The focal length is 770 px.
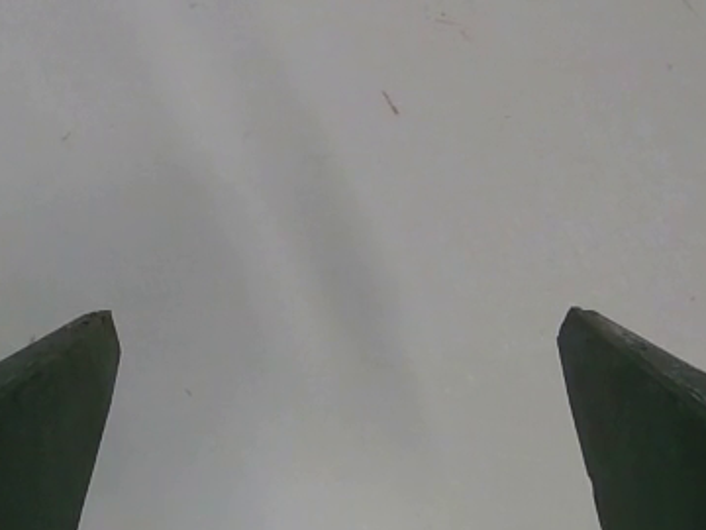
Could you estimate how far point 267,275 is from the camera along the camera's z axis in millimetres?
282

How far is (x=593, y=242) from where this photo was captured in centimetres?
30.3

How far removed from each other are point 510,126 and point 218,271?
0.127 metres

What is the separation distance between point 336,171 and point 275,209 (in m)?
0.027

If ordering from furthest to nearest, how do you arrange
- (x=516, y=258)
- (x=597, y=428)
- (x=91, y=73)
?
(x=516, y=258) > (x=91, y=73) > (x=597, y=428)

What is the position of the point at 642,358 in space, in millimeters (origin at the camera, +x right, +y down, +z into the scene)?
(43, 14, 114)

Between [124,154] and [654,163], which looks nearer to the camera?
[124,154]

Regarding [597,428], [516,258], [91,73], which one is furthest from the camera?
[516,258]

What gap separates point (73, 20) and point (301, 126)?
0.092m

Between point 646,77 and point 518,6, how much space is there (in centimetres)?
6.0

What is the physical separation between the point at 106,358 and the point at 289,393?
14.0 cm

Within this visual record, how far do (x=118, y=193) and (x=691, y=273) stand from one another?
0.225 m

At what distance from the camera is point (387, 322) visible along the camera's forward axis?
0.288m

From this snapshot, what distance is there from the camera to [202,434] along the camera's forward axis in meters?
0.276

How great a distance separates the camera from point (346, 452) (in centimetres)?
28.4

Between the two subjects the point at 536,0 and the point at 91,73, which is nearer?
the point at 91,73

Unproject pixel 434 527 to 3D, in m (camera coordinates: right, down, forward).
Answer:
(0.030, 0.096, 0.288)

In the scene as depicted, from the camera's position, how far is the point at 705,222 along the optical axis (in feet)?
1.021

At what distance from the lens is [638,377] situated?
111 millimetres

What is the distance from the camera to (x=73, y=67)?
0.901 ft

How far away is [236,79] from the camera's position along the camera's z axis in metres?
0.284

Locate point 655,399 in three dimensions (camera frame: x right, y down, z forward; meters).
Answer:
(0.041, 0.018, 0.104)
